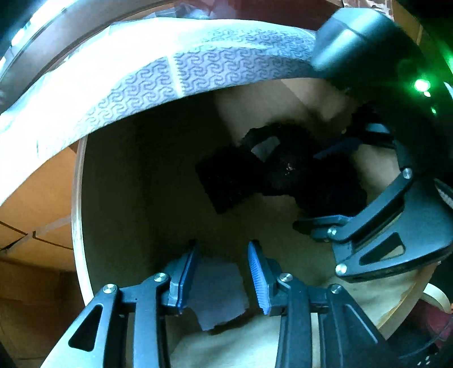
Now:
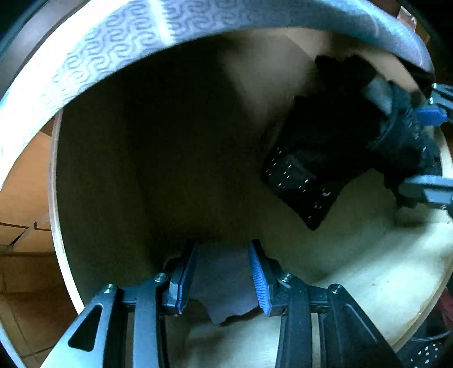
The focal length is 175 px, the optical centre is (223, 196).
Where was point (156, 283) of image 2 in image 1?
on the gripper
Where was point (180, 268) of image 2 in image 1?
on the gripper
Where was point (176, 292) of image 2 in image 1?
on the gripper
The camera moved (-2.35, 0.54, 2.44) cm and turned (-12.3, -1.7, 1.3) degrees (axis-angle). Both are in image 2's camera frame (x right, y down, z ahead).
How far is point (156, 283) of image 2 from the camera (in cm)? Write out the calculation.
Match in image 1: it moves with the camera, so can't triangulate
Depth by eye ≈ 6.7 cm
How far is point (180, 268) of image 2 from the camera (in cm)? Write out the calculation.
Match in image 1: it moves with the camera, so can't triangulate
Depth by eye ≈ 8.1 cm
